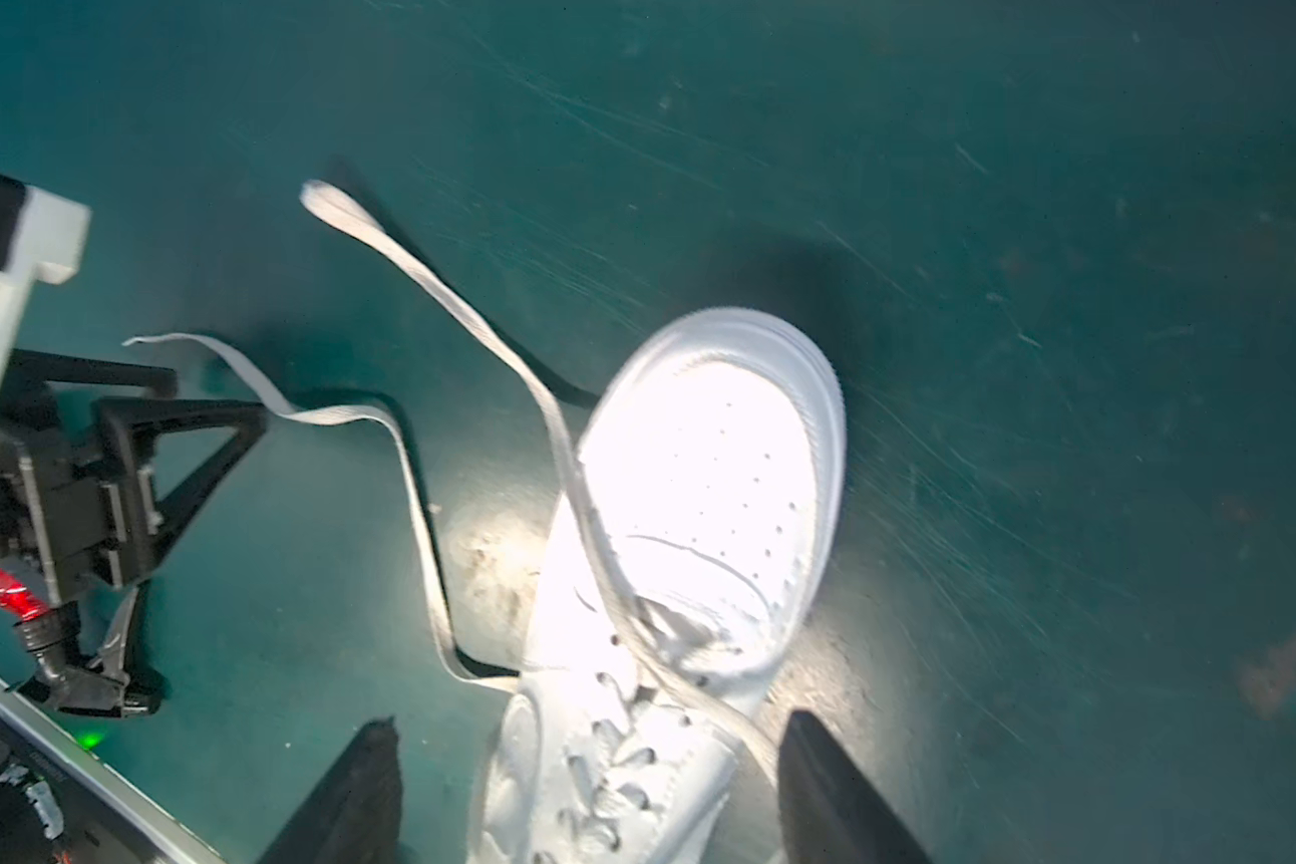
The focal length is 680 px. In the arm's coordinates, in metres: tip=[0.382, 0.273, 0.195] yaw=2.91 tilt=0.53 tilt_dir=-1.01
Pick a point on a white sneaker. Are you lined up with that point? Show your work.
White sneaker: at (702, 483)
Where the gripper would land: (720, 498)
Offset right in the image ≈ -0.006 m
Offset up in the image ≈ 0.003 m
Image right, in the arm's axes = (cos(yaw), sin(yaw)) = (cos(2.91), sin(2.91)) = (-0.973, 0.230)
Image up, in the arm's axes = (-sin(yaw), cos(yaw)) = (-0.230, -0.973)
Move = offset right · image right + offset up · image up = -0.006 · (-0.973, 0.230) + 0.003 · (-0.230, -0.973) = (0.005, -0.004) m
New position = tip + move = (0.382, 0.273) + (0.005, -0.004) = (0.387, 0.269) m
Distance to move = √(0.005² + (-0.004)²) = 0.006 m
Lined up (within 0.02 m)? 0.006 < 0.02, so yes
